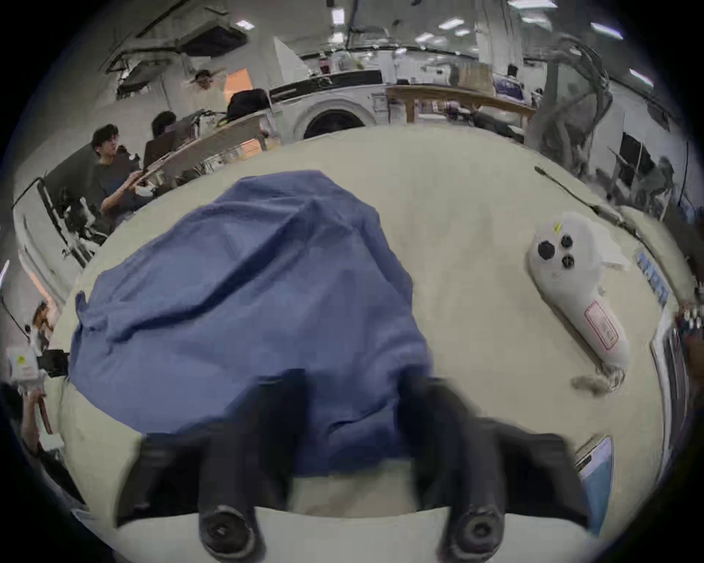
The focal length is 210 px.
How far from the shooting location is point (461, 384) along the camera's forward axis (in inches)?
3.55

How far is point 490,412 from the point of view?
0.253ft

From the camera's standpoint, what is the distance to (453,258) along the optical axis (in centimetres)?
14.5

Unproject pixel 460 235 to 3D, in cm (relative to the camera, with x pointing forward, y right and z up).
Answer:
(16.1, 9.3, 3.9)

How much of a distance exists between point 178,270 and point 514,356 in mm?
283

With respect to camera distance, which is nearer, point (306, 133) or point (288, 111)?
point (288, 111)

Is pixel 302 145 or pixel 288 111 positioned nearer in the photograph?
pixel 302 145

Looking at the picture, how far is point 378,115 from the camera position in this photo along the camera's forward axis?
846 mm

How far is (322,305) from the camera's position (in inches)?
4.47

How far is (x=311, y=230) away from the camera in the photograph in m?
0.152

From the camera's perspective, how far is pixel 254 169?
40.5 cm

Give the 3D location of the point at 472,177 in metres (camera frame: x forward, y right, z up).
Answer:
(0.238, 0.168, 0.145)

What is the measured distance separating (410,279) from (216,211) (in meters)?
0.225

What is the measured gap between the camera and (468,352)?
10.0cm

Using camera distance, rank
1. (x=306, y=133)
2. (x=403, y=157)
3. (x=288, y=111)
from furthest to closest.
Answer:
1. (x=306, y=133)
2. (x=288, y=111)
3. (x=403, y=157)

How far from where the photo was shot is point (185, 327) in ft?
0.386

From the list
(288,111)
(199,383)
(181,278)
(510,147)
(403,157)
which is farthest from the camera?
(288,111)

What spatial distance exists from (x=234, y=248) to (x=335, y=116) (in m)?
1.076

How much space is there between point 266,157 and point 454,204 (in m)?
0.511

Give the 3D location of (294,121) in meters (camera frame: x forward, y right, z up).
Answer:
(0.835, -0.293, 0.819)

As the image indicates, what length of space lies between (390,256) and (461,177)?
0.682ft

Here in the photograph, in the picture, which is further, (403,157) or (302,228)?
(403,157)

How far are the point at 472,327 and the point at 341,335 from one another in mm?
77
